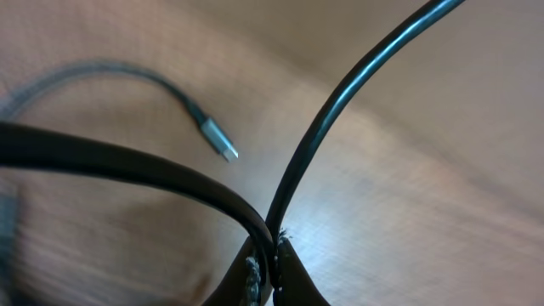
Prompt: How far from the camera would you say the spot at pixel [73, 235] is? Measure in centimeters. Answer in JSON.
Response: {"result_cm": 15.3}

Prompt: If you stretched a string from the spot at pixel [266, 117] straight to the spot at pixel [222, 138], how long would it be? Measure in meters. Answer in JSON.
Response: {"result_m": 0.034}

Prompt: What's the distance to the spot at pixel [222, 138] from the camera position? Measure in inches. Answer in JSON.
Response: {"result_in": 7.1}

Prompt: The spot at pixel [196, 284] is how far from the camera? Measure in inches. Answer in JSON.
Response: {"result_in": 6.3}

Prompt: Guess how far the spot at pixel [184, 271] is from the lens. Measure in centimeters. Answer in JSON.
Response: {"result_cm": 16.1}

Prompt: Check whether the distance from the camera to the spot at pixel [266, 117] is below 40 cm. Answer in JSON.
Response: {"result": true}

